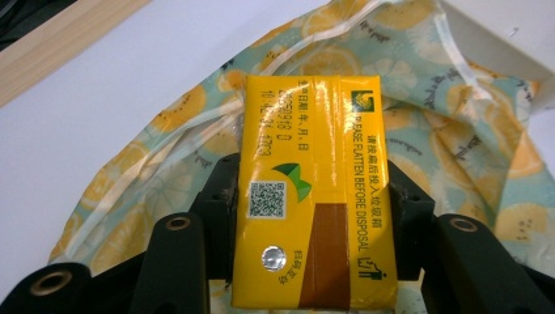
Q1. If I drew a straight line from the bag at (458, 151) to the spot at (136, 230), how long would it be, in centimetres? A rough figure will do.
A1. 20 centimetres.

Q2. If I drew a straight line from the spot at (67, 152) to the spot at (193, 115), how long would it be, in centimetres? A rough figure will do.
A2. 12 centimetres.

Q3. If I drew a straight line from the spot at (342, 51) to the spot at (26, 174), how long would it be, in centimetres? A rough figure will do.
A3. 27 centimetres.

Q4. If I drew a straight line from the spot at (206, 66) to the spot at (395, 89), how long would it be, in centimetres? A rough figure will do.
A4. 16 centimetres.

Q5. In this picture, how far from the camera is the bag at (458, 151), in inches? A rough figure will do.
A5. 7 inches.

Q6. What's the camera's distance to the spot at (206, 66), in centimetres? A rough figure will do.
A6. 25 centimetres.

